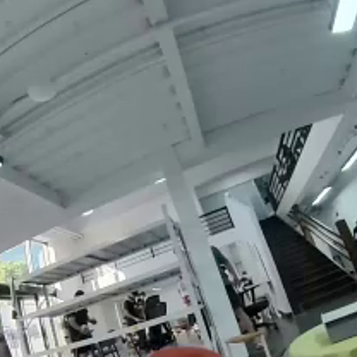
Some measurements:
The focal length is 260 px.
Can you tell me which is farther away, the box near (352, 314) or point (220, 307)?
Point (220, 307), it's more distant.
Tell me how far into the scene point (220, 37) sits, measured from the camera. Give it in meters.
I'd estimate 2.06 meters.
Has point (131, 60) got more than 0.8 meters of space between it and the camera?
yep
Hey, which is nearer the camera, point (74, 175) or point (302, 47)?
Point (302, 47), it seems.
